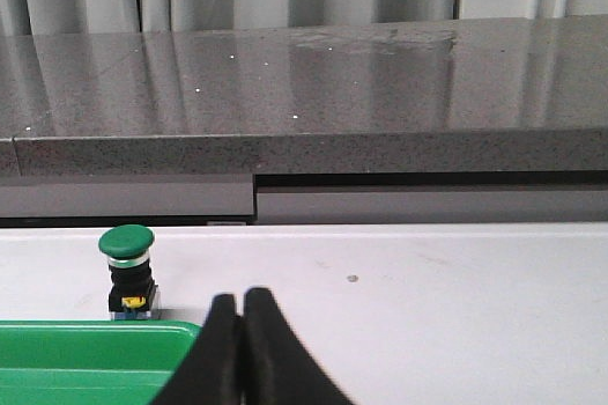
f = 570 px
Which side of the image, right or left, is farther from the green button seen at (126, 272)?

right

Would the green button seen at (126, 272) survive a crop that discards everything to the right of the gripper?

yes

